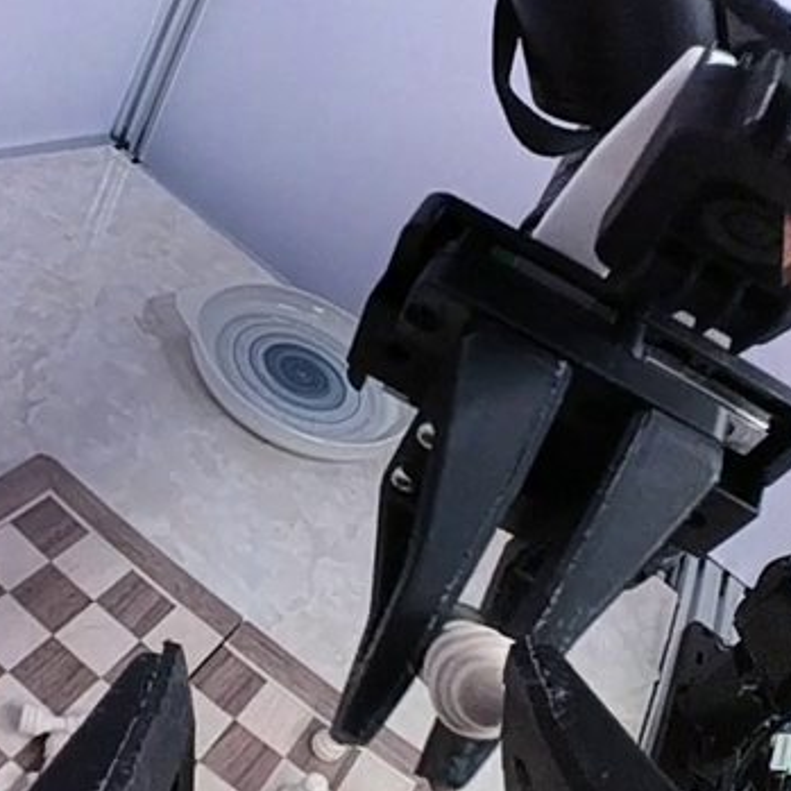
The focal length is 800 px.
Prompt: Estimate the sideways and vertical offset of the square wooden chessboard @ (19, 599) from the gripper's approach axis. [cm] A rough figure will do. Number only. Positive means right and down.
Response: (-15, 19)

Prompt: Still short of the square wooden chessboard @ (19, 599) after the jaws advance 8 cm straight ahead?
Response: yep

